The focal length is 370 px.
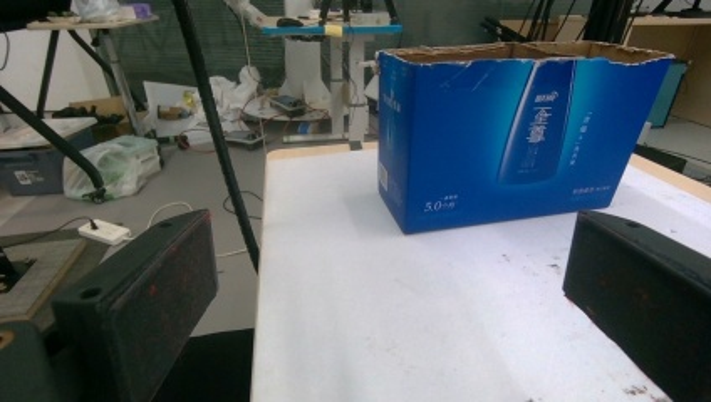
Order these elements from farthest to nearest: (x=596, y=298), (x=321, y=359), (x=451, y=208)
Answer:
1. (x=451, y=208)
2. (x=321, y=359)
3. (x=596, y=298)

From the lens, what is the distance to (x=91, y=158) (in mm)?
2073

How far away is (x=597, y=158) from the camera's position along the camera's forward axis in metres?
0.380

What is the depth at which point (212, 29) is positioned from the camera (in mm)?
3085

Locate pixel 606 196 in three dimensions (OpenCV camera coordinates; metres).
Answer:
(0.286, -0.006, 0.411)

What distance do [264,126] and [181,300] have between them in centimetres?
321.7

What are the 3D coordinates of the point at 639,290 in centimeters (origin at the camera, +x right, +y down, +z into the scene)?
(5.6, 1.8, 7.1)

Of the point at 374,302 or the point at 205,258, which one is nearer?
the point at 205,258

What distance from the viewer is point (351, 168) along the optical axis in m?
0.547

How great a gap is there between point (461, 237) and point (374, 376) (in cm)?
18.4

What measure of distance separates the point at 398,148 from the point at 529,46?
211mm

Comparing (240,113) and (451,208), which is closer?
(451,208)

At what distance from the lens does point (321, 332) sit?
0.914 ft

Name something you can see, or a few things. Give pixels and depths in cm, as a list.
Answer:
- box [518, 126]: 34.5 cm

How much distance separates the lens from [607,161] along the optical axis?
38.5 centimetres

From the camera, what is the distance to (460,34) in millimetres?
2979

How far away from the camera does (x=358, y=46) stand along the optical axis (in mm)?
2053

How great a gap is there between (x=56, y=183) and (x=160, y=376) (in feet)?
8.716
